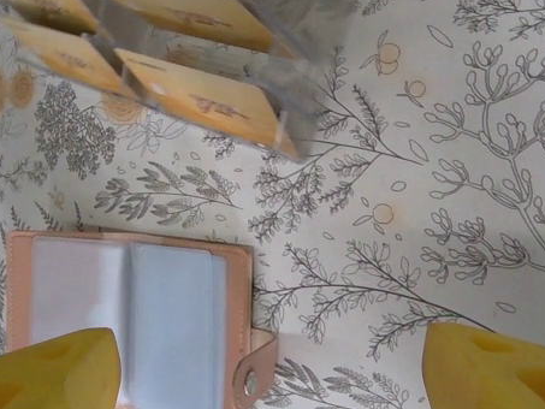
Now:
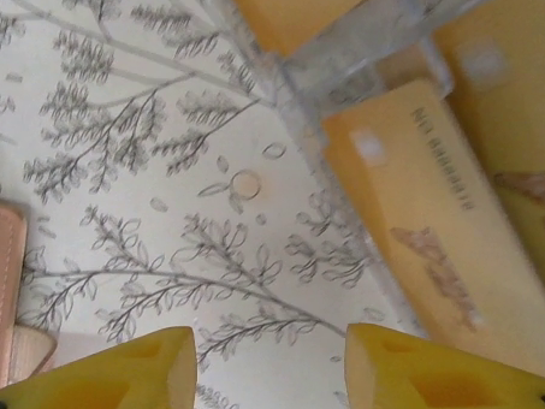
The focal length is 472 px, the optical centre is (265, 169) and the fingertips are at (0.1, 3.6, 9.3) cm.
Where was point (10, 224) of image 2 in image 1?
[242, 258]
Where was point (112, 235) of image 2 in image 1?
[302, 261]
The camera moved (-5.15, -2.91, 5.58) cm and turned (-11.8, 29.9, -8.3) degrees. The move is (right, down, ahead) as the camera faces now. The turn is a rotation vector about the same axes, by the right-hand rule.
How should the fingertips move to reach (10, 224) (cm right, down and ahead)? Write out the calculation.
Match in image 1: (242, 258)
Lens distortion: small
With the camera's turn undone = (242, 258) rotated by (11.8, -29.9, 8.3) degrees = (-43, 140)
Parallax in y = 140 - 224 = -84 px
Pixels from centre = 140 - 169 = -29 px
Depth = (focal length × move down - pixels from centre × move ahead) / parallax = (472 × (-2.91) - (-29) × 5.58) / (-84) = (-1373.52 - (-161.82)) / (-84) = -1211.7 / (-84) = 14.4 cm
Right of the camera = (x - centre x) × depth / focal length = (10 - 265) × 14.4 / 472 = -7.8 cm
Down from the camera = (y - centre y) × depth / focal length = (224 - 169) × 14.4 / 472 = 1.7 cm
From the fingertips = (right, down, depth) - fingertips = (-7.8, 1.7, 14.4) - (0.1, 3.6, 9.3) = (-7.9, -1.9, 5.1) cm
If I closed now, would that point be between the fingertips? no
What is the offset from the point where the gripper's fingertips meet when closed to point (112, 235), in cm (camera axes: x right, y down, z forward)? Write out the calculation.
Match in image 1: (302, 261)
Lens distortion: small
With the camera's turn undone = (302, 261) rotated by (11.8, -29.9, 8.3) degrees = (34, 151)
Parallax in y = 151 - 235 = -84 px
Pixels from centre = 151 - 169 = -18 px
Depth = (focal length × move down - pixels from centre × move ahead) / parallax = (472 × (-2.91) - (-18) × 5.58) / (-84) = (-1373.52 - (-100.44)) / (-84) = -1273.08 / (-84) = 15.2 cm
Right of the camera = (x - centre x) × depth / focal length = (112 - 265) × 15.2 / 472 = -4.9 cm
Down from the camera = (y - centre y) × depth / focal length = (235 - 169) × 15.2 / 472 = 2.1 cm
From the fingertips = (right, down, depth) - fingertips = (-4.9, 2.1, 15.2) - (0.1, 3.6, 9.3) = (-5.0, -1.5, 5.9) cm
If I closed now, would that point be between the fingertips? no
